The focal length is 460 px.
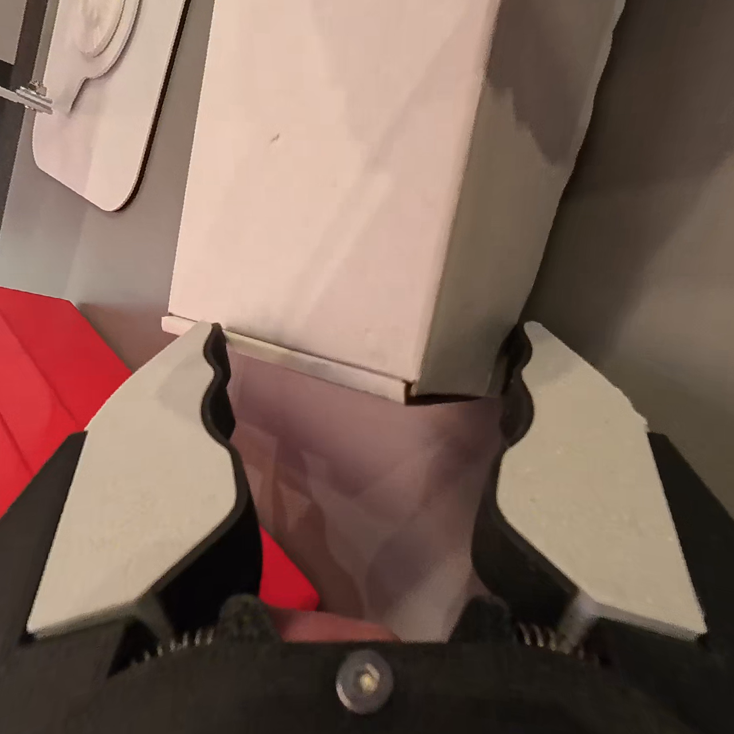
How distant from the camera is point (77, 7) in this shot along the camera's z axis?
0.296 metres

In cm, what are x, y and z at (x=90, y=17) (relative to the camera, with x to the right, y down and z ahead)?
(-17.1, -21.8, 28.5)

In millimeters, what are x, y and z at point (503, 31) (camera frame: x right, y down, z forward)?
(29, -69, 94)

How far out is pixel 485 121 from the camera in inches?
3.83

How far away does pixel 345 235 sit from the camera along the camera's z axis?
0.114 metres

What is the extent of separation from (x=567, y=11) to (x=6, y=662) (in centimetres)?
15.9

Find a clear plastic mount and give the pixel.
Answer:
(116, 7)

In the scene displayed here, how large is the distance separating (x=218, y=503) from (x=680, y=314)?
0.120 m

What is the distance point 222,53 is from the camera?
14.7cm

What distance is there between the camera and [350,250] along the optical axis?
113 millimetres

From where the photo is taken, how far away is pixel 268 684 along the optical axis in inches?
1.94

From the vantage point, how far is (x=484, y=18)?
0.302ft

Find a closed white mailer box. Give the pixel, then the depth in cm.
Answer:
[343,96], 11.5 cm

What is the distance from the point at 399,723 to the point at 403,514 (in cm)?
12.1

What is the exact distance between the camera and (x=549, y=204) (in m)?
0.130
